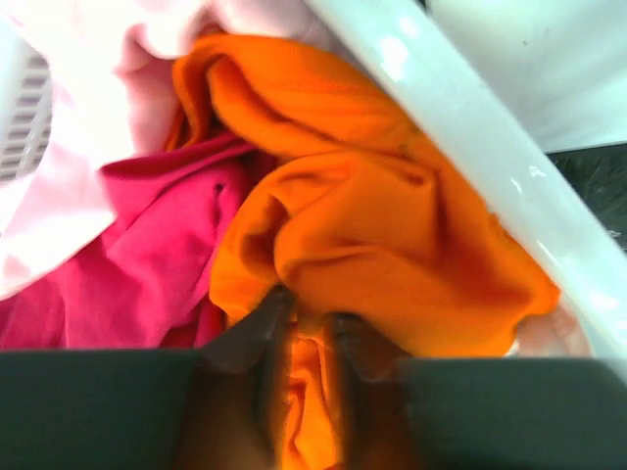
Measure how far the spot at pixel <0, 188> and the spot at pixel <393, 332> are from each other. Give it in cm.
17.0 centimeters
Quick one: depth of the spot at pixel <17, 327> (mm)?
I'd estimate 224 millimeters.
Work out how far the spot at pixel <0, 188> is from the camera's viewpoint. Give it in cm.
It's roughly 16.0 centimeters from the lens.
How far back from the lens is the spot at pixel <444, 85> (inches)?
Its depth is about 3.6 inches.
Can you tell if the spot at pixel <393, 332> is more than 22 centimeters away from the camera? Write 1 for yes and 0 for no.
0
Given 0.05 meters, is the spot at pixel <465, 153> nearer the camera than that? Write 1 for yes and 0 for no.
0
